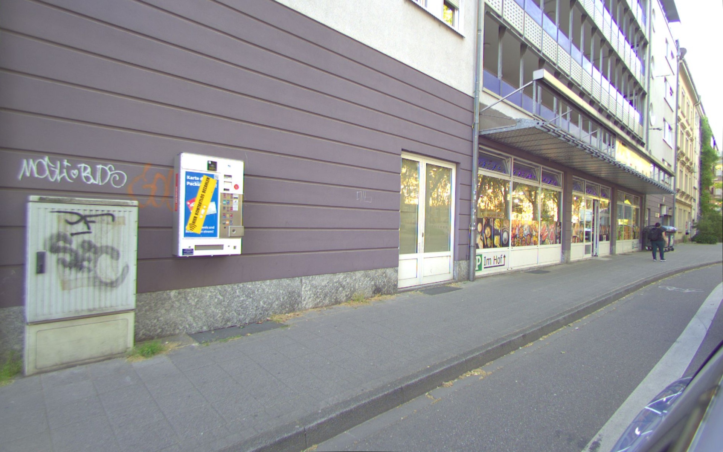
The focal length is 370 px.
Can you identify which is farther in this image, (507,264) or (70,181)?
(507,264)

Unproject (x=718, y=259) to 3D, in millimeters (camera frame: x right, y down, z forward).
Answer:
(15596, 1577, 16125)

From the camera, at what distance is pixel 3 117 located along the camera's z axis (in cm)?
306

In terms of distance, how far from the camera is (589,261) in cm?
1273

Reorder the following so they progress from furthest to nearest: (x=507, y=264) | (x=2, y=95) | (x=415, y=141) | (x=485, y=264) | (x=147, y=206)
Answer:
(x=507, y=264) > (x=485, y=264) > (x=415, y=141) > (x=147, y=206) > (x=2, y=95)

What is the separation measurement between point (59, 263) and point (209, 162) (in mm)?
1547

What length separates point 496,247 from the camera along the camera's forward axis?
9.29 meters

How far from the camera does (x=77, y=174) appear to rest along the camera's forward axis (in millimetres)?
3423

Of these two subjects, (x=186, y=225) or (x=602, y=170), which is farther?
(x=602, y=170)

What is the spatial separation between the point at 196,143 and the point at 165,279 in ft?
4.73

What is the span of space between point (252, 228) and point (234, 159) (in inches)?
34.5

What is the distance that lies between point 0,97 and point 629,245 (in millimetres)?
23234

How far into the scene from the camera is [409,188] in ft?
22.9

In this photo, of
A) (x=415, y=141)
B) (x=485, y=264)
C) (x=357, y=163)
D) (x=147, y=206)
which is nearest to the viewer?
(x=147, y=206)

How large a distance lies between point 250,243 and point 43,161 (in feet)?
6.88

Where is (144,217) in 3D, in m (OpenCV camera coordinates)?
(-2.15, -0.04, 3.79)

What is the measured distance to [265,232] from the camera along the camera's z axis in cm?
475

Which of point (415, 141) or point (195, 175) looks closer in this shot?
point (195, 175)

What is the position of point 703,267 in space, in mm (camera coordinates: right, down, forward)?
(12719, 1637, 13721)

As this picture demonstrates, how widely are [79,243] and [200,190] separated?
1145 millimetres

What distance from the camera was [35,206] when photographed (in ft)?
9.70

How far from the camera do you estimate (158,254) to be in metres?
3.89

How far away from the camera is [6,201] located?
10.2 ft
